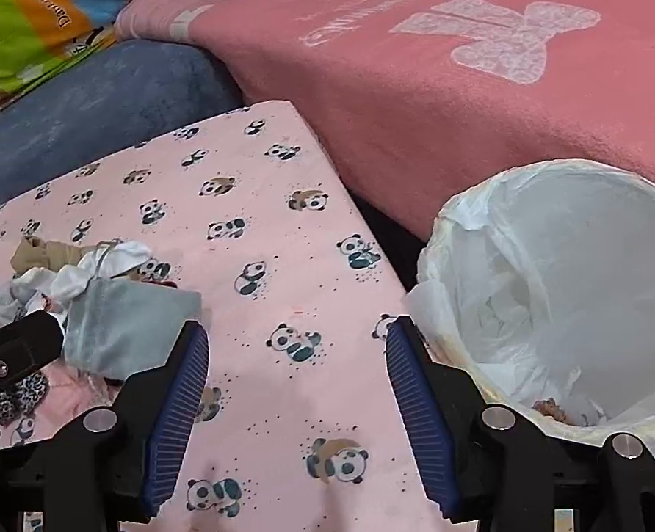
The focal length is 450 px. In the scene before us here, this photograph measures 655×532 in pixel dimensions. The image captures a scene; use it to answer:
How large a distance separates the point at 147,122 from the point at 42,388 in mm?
562

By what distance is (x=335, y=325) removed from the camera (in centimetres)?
30.2

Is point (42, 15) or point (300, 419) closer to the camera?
point (300, 419)

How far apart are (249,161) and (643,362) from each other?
0.444 metres

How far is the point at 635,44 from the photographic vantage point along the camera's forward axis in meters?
0.409

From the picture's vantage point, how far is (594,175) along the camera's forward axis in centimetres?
33.7

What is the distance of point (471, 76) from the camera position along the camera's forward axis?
1.343ft

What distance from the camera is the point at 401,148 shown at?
1.689 feet

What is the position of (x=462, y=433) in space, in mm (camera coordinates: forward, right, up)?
(82, 26, -33)

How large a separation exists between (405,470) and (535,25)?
0.523m

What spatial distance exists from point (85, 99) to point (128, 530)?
767 millimetres

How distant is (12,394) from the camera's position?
0.949ft

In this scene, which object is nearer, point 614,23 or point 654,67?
point 654,67

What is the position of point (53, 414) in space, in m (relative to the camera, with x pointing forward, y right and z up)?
(0.284, -0.201, -0.117)

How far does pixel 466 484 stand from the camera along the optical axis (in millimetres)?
71

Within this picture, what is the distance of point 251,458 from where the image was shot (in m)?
0.250

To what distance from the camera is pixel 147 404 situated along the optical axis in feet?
0.281

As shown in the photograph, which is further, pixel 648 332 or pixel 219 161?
pixel 219 161

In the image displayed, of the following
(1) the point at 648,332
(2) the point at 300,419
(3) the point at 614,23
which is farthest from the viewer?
(3) the point at 614,23

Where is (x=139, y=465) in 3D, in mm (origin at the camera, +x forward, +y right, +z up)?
(71, -33, -37)

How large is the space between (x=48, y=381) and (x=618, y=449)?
0.361 meters

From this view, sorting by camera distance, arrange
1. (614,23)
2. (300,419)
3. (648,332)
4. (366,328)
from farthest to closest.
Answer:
(614,23) > (648,332) > (366,328) > (300,419)

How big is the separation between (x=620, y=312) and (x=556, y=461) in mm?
395
